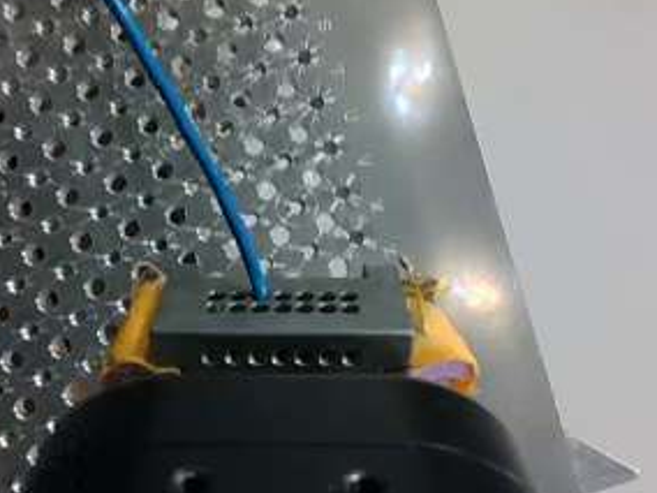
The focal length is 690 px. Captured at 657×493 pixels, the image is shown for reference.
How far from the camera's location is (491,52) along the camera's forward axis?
1.062 ft

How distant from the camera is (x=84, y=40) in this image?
29.4 cm

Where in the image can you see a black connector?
[278, 315]

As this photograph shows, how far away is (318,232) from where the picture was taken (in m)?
0.305

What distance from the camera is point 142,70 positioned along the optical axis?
296mm

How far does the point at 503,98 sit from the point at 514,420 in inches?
5.66

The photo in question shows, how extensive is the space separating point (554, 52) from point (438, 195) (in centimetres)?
8.6

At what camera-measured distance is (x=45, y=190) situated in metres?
0.290

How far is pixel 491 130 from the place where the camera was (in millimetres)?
324

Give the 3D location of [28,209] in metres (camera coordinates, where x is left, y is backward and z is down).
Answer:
(0.127, -0.290, -0.016)

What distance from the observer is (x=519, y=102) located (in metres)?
0.325

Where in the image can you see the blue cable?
(186, 123)

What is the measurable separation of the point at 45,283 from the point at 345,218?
5.18 inches

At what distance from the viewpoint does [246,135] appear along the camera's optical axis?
302 mm

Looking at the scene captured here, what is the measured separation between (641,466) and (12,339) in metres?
0.291

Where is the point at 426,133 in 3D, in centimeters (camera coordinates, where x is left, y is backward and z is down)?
(-4.3, -31.3, -5.0)
